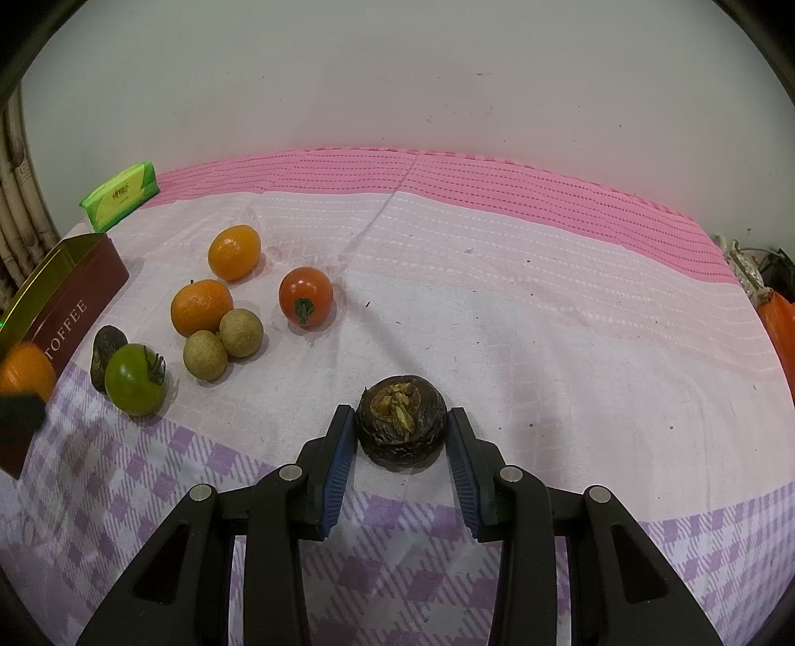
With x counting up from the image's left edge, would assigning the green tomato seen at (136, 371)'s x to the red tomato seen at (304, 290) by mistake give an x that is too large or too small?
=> too small
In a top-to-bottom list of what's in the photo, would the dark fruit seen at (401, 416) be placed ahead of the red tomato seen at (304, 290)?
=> no
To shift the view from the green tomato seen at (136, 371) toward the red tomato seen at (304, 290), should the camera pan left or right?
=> right
